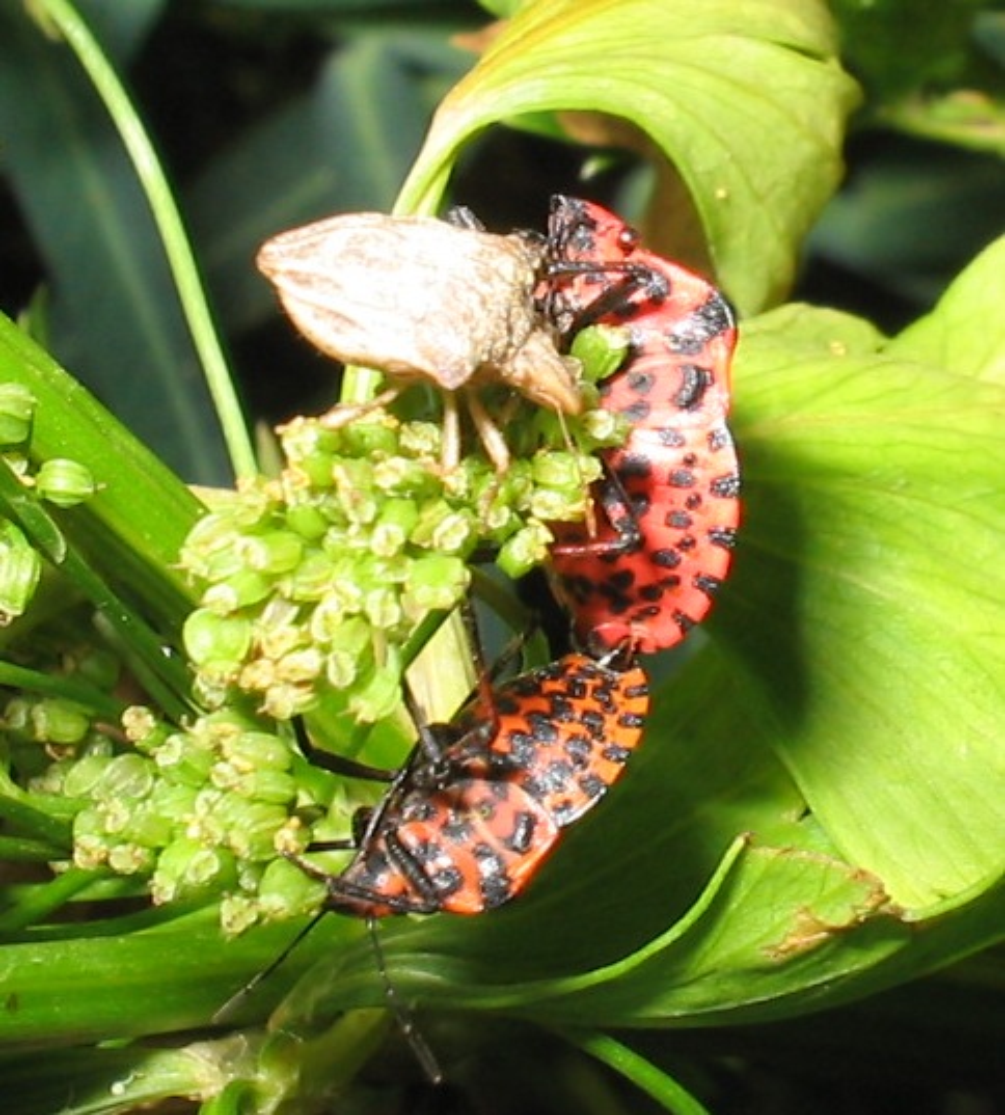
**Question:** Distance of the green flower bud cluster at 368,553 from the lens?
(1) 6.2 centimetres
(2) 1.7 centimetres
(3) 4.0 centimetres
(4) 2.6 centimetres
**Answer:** (1) 6.2 centimetres

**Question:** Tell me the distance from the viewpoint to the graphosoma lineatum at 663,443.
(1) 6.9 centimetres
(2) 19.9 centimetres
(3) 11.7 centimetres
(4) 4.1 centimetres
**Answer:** (1) 6.9 centimetres

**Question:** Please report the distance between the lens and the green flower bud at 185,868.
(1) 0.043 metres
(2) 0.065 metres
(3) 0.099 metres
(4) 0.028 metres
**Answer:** (2) 0.065 metres

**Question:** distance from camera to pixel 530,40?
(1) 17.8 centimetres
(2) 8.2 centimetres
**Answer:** (2) 8.2 centimetres

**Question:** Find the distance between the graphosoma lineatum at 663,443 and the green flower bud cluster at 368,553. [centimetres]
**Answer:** 1.0 centimetres

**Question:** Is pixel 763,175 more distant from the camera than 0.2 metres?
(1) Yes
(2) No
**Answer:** (2) No

